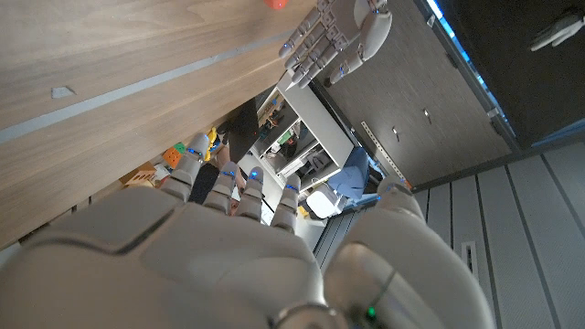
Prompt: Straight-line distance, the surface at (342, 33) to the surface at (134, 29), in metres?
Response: 0.308 metres

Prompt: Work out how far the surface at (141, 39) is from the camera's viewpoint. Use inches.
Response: 7.8 inches

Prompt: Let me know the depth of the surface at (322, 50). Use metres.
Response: 0.392 metres

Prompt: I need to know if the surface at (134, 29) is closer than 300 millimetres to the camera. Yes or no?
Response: yes

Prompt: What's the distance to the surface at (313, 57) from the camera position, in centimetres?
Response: 39.9 centimetres

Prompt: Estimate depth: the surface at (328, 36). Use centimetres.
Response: 36.9 centimetres

